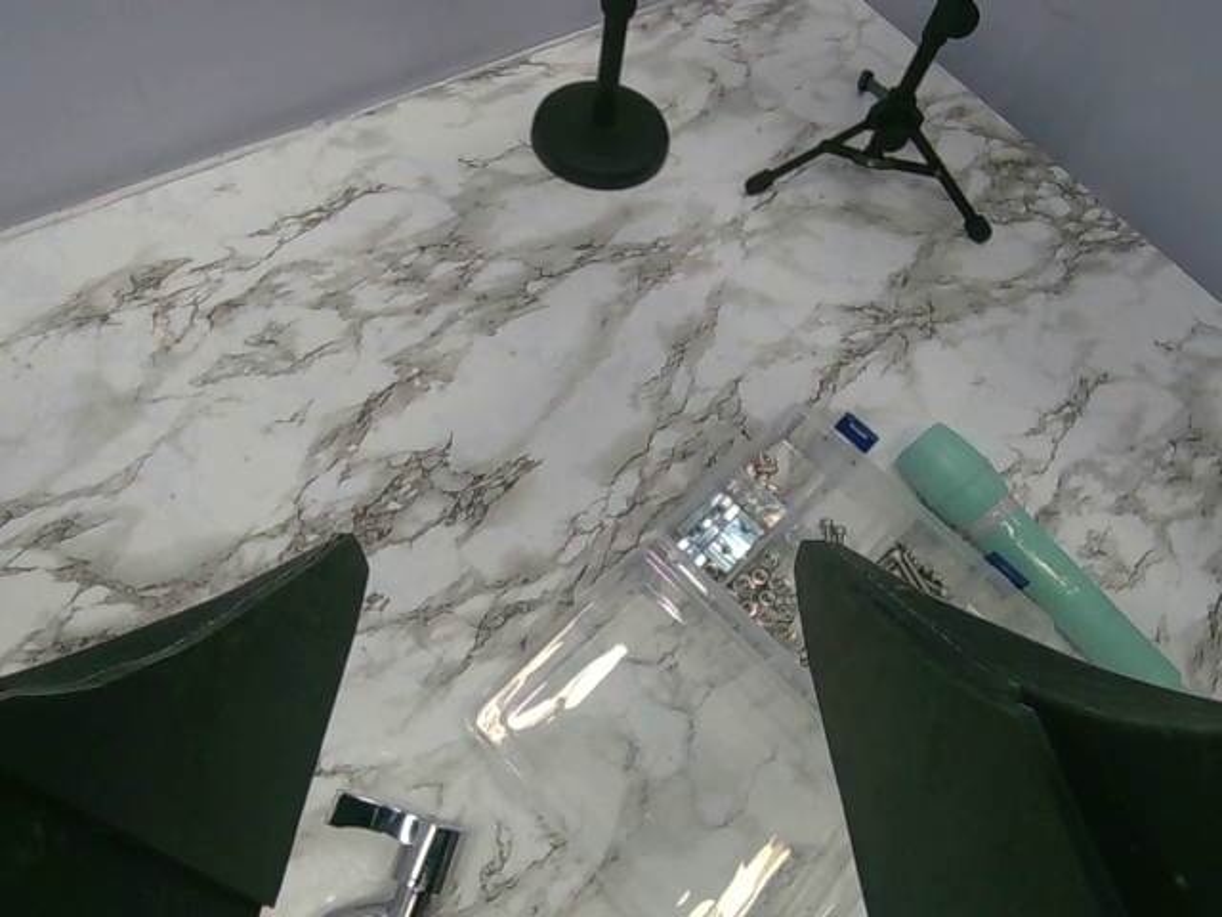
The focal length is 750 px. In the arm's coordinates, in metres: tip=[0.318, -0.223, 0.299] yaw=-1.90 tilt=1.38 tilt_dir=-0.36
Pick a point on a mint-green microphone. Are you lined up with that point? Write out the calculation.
Mint-green microphone: at (957, 482)
Going straight down, the gripper lands at: (537, 757)
Gap right in the image ≈ 0.249 m
Gap up in the image ≈ 0.157 m
Image right, in the arm's axes = (cos(yaw), sin(yaw)) = (cos(-1.90), sin(-1.90)) = (-0.323, -0.946)
Image up, in the arm's axes = (-sin(yaw), cos(yaw)) = (0.946, -0.323)
Move = gap right × image right + gap up × image up = 0.249 × (-0.323, -0.946) + 0.157 × (0.946, -0.323) = (0.068, -0.286) m
Target = tip + move = (0.318, -0.223) + (0.068, -0.286) = (0.386, -0.509) m
Distance to move = √(0.068² + (-0.286)²) = 0.294 m
Lined up (within 0.02 m)? 0.294 ≥ 0.02, so no
